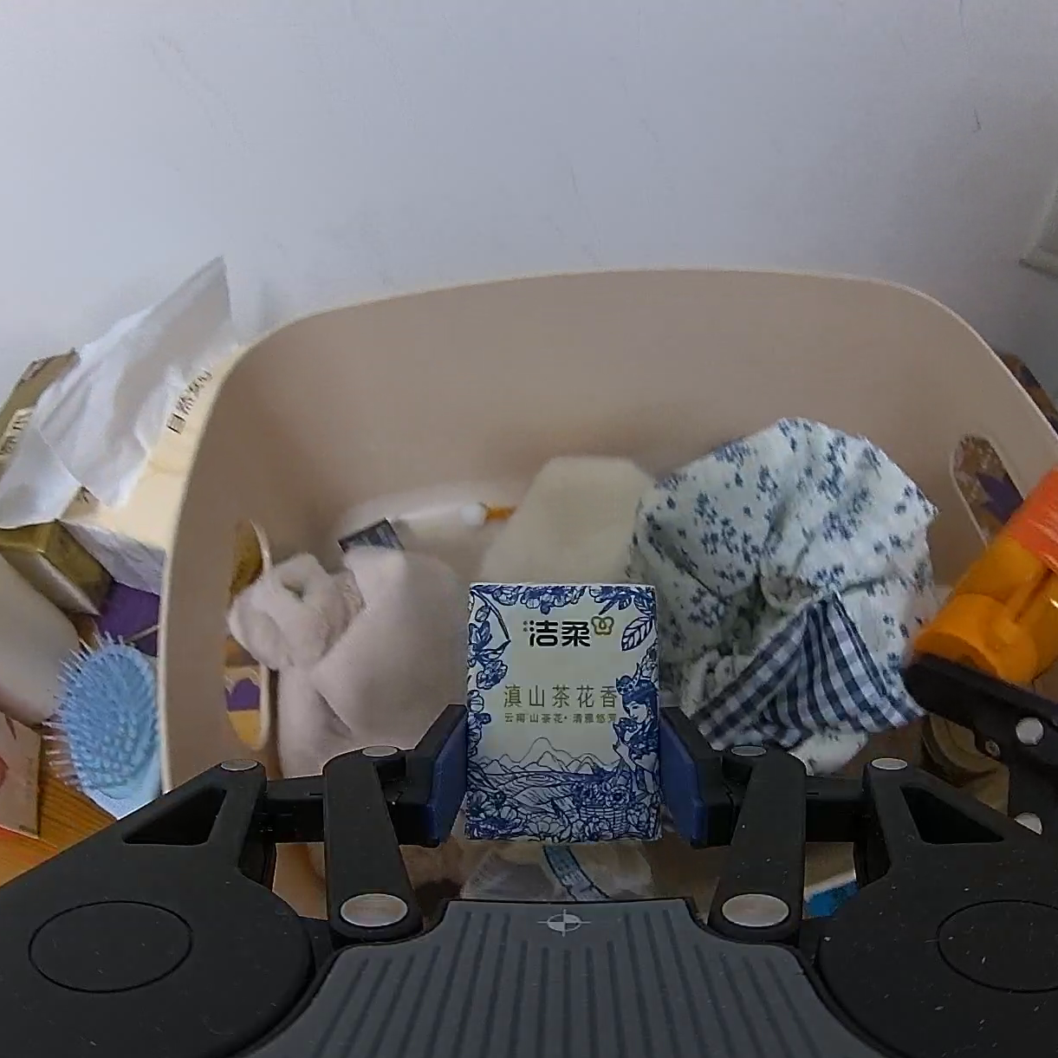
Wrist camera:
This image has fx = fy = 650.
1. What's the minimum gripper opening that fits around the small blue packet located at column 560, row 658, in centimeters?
The small blue packet located at column 560, row 658: about 4.1 cm.
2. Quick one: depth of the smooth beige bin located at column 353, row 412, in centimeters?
Close to 24.3 cm.
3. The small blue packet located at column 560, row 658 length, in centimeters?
It measures roughly 5.8 cm.
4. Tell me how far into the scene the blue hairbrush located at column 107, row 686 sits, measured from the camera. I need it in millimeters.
The camera is 225 mm from the blue hairbrush located at column 107, row 686.
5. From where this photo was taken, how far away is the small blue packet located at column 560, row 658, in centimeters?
Somewhere near 14.2 cm.
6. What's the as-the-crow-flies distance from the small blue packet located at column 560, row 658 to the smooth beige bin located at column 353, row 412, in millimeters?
Somewhere around 154 mm.
